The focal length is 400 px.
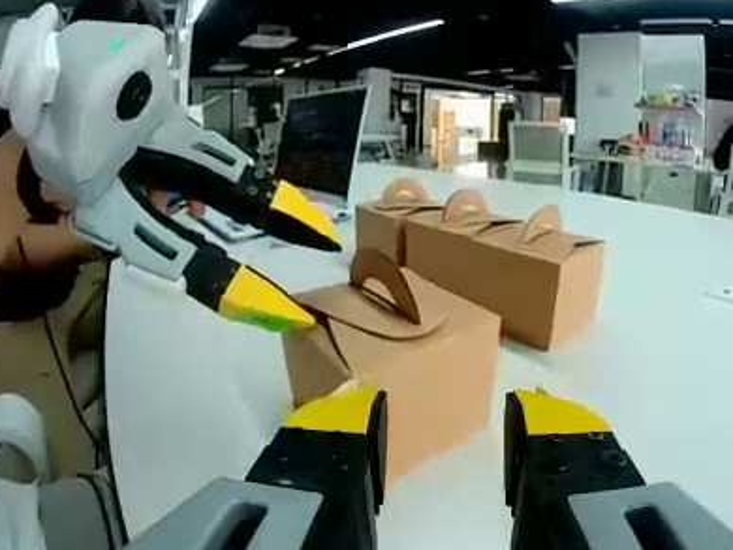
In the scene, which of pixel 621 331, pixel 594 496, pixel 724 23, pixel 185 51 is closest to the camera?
pixel 594 496

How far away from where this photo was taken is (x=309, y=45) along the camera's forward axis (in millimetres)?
4991

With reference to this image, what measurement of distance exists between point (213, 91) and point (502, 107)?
14.252ft

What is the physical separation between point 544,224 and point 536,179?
2.562m

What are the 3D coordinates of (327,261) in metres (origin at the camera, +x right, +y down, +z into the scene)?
(-0.054, -0.017, 0.552)

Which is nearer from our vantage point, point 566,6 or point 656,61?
point 656,61

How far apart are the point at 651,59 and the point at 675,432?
171.54 inches

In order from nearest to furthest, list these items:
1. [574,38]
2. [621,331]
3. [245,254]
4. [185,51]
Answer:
1. [621,331]
2. [245,254]
3. [185,51]
4. [574,38]

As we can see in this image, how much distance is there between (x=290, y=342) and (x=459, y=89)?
17.843ft

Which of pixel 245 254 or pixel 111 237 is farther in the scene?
pixel 245 254

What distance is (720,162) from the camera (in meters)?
1.683

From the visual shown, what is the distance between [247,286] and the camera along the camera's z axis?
7.35 inches

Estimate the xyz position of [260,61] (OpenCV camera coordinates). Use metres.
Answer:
(-1.733, -3.085, 5.171)

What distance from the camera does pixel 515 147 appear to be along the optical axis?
2630 mm

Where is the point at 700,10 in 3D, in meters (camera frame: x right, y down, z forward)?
(3.771, -2.975, 2.536)

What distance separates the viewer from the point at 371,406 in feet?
0.340

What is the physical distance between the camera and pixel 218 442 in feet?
0.762

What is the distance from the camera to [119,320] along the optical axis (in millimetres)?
372

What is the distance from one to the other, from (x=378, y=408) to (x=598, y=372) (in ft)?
0.823

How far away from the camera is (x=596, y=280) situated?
0.330 meters

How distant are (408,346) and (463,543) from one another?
107mm

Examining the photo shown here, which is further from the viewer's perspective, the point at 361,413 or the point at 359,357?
the point at 359,357

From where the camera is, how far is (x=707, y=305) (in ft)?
1.092
